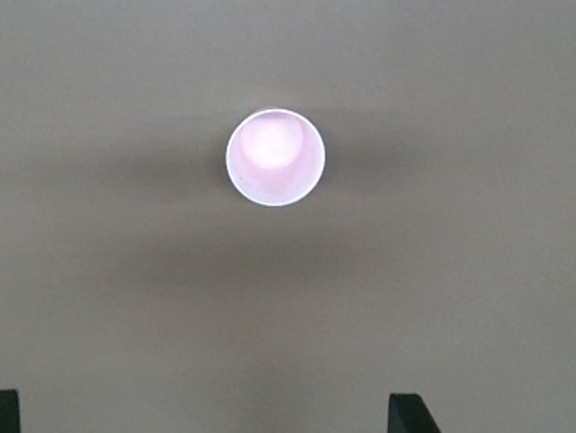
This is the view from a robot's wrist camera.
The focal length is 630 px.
Input: Give an estimate of the distance between point (298, 193) and the pink cup @ (274, 158). I need it in mm. Return JSON.
Output: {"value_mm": 47}
Input: What's the depth to point (256, 428)? I need it in mm. Return JSON.
Output: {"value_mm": 655}
Input: So how far away from us is the pink cup @ (274, 158) in this picture? I need it in mm. Return JSON.
Output: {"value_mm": 560}
Input: How far away does point (142, 24) sit from the point where this was shot? I need it in mm. Return JSON.
Output: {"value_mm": 516}
Input: Is it more than 230 mm from the camera to point (298, 193)? Return JSON.
Output: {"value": true}
